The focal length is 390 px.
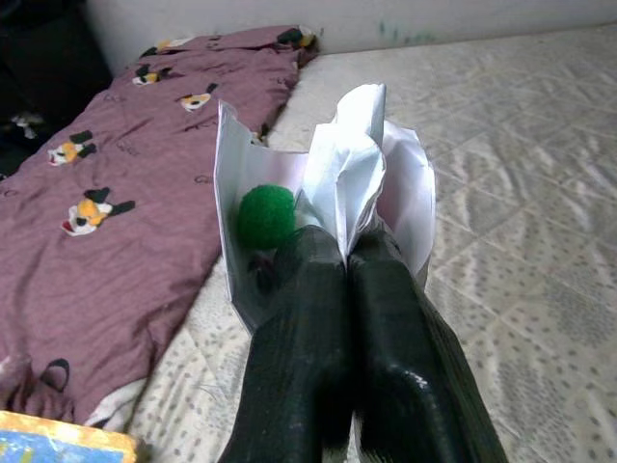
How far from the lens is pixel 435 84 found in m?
0.981

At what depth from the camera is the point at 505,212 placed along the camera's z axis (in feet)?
1.965

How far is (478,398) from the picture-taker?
0.061 metres

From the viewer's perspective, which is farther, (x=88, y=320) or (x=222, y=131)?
(x=88, y=320)

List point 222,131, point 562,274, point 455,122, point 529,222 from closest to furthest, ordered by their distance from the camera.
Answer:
point 222,131 → point 562,274 → point 529,222 → point 455,122

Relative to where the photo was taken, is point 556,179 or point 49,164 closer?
point 556,179

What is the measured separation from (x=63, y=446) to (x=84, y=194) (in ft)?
1.798

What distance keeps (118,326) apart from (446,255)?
1.490 feet

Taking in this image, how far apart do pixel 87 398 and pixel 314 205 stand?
0.477 meters

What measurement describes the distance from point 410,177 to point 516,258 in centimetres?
49.1

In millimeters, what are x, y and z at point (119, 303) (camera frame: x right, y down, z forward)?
(-263, 106, 552)

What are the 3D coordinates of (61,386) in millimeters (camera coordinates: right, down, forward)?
(-295, 190, 473)

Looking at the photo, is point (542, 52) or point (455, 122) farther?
point (542, 52)

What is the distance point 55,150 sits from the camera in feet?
3.247

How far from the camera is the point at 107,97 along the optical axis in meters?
1.183

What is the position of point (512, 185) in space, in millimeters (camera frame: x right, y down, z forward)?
(339, -69, 644)

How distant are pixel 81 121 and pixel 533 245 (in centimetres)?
113.7

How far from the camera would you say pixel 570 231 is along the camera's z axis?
1.807 ft

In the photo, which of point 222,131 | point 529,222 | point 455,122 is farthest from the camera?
point 455,122

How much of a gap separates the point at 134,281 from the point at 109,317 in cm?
6.6

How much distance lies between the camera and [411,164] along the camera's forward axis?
11.0 centimetres

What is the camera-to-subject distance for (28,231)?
0.742 meters

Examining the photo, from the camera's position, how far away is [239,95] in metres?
1.028
